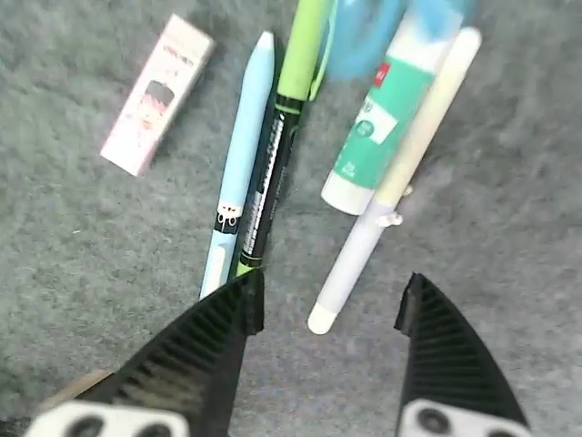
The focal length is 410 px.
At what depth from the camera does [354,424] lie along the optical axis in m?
0.23

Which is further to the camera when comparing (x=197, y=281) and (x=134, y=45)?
(x=197, y=281)

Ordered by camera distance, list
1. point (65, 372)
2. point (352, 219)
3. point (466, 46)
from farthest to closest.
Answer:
point (65, 372), point (352, 219), point (466, 46)

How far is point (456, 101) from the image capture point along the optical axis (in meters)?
0.17

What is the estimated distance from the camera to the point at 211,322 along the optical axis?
0.345 feet

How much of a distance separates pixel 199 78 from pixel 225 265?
0.260 feet

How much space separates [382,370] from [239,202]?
11.9cm

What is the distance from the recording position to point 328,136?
6.77 inches

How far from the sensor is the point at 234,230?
0.18 metres

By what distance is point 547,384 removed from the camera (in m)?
0.22

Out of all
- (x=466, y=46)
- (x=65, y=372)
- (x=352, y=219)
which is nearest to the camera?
(x=466, y=46)

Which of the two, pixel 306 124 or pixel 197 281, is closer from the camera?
pixel 306 124

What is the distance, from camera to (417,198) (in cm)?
18.2

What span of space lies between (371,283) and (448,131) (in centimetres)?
7.7

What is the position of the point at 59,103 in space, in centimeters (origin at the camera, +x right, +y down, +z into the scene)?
(-9.1, -4.4, 16.6)

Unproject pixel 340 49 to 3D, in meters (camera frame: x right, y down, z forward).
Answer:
(0.021, -0.063, 0.159)

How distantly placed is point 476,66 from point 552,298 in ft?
0.39

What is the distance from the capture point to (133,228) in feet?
0.61

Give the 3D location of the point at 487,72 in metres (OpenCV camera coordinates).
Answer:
(0.079, -0.055, 0.163)

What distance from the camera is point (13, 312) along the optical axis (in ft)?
0.66

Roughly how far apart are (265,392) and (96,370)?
0.09m

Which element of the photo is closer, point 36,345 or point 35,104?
point 35,104

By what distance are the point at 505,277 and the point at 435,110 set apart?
3.64 inches
